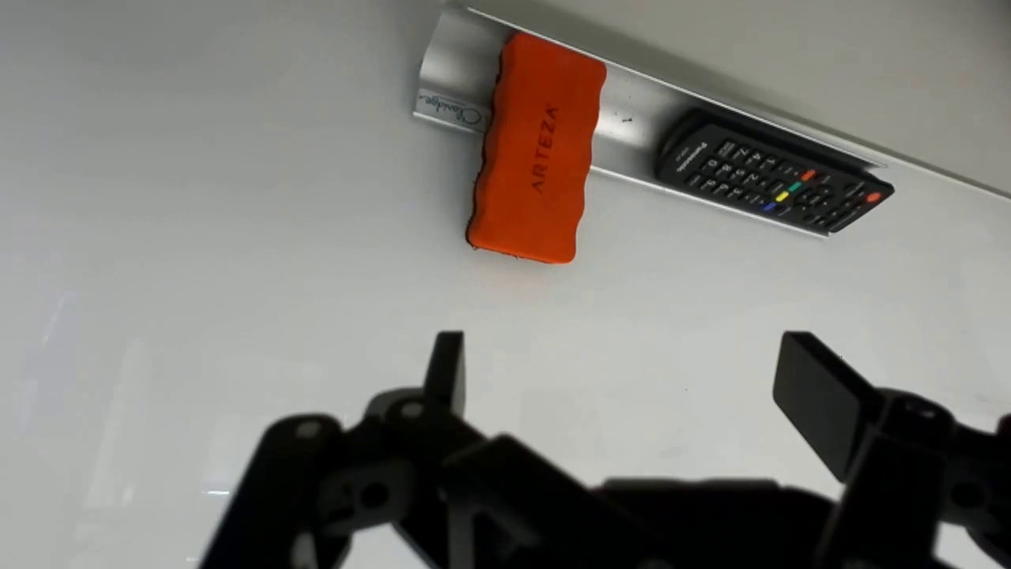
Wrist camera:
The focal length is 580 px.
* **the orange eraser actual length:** 0.111m
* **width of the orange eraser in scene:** 0.057m
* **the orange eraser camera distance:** 0.292m
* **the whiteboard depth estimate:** 0.284m
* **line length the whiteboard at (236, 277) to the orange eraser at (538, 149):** 0.162m
